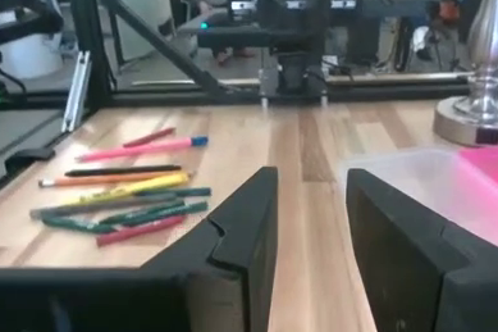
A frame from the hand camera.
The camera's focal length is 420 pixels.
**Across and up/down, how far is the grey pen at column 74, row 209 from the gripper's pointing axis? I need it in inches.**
Left 8.8 inches and down 7.8 inches.

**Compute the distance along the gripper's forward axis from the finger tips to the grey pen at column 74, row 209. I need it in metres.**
~0.281 metres.

